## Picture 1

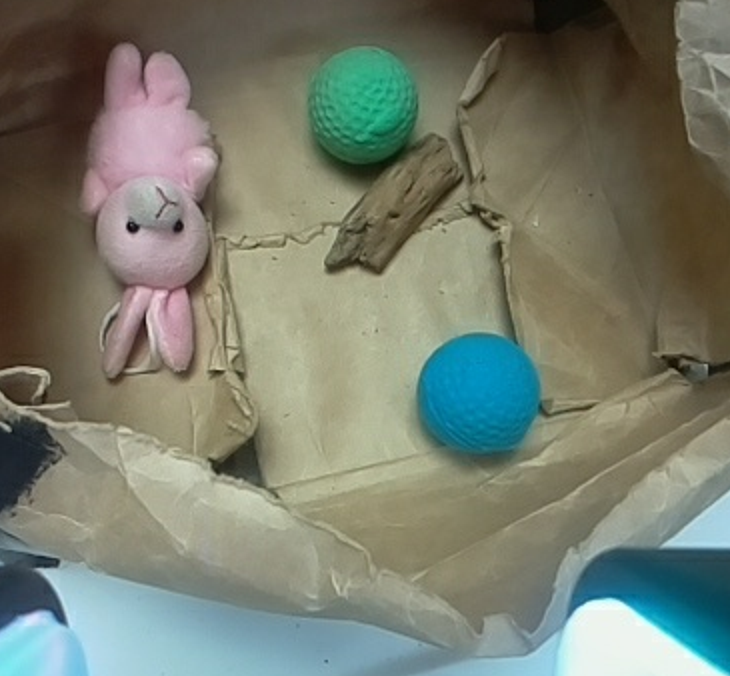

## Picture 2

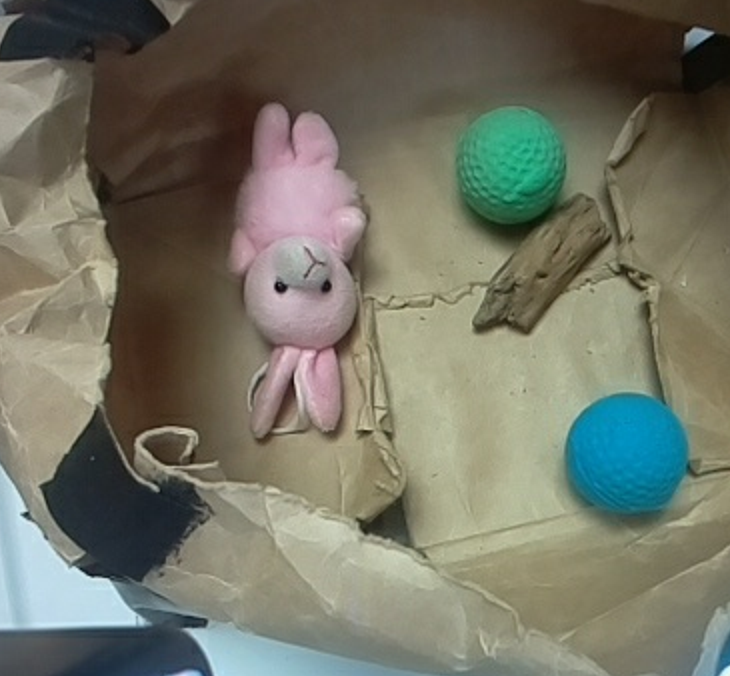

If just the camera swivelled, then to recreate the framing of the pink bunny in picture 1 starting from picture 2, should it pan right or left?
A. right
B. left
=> A
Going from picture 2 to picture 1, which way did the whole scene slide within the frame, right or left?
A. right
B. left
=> B
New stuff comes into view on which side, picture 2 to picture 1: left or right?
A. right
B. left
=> A
